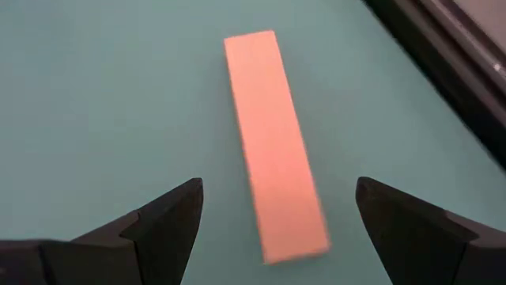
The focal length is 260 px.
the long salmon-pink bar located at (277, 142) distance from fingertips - 2.9 cm
